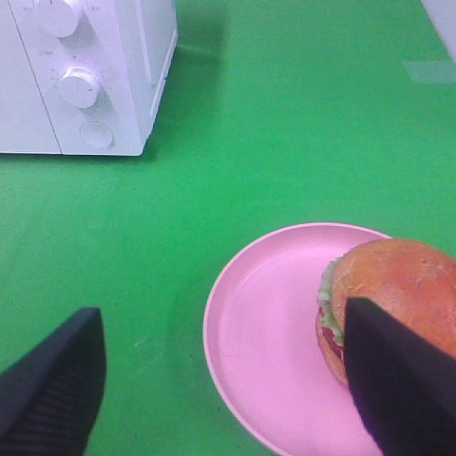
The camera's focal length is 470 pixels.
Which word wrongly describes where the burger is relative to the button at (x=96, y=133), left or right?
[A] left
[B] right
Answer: [A] left
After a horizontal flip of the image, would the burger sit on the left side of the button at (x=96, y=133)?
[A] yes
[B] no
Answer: [A] yes
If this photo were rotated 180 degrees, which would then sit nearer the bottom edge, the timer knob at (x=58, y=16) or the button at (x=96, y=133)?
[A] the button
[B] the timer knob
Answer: [B] the timer knob
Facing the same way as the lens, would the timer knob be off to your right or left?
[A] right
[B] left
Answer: [B] left
